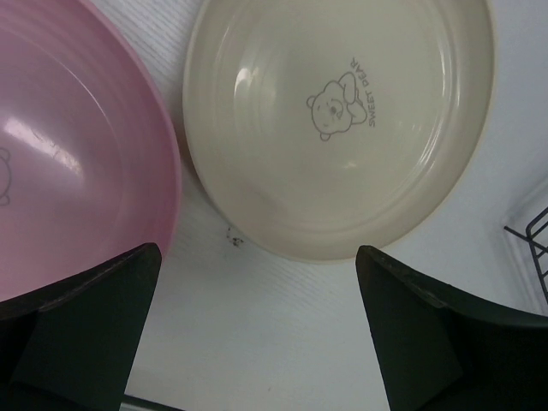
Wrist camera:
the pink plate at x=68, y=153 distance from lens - 168 mm
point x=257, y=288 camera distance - 237 mm
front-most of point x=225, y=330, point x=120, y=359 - Point x=120, y=359
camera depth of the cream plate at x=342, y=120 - 212 mm
